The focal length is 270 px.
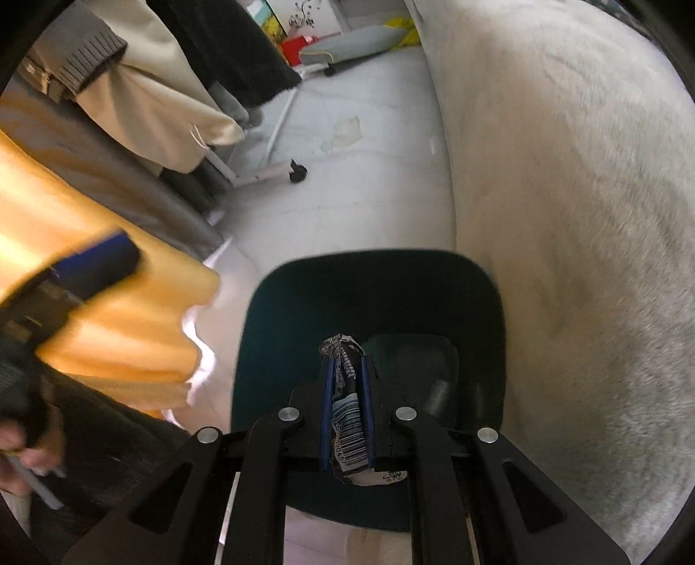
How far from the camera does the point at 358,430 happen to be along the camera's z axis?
88mm

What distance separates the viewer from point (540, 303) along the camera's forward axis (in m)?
0.106

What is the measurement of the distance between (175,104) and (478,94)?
414 mm

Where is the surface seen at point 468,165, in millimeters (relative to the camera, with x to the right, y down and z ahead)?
(137, -144, 254)

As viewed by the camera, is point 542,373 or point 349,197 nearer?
point 542,373

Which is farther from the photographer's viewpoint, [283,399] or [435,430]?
[283,399]

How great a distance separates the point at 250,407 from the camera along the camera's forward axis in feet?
0.760

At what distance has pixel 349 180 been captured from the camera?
0.615 meters

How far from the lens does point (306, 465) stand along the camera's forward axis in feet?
0.210

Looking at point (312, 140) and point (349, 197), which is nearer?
point (349, 197)

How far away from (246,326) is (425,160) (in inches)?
21.91

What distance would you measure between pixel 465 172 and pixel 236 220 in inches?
24.78

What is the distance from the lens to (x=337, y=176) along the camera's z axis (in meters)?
0.631

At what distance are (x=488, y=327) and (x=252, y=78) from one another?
495mm

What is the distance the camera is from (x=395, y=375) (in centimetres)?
43.0

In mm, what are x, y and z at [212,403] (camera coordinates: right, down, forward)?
(-341, 282, 572)

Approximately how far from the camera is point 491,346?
17.6 cm
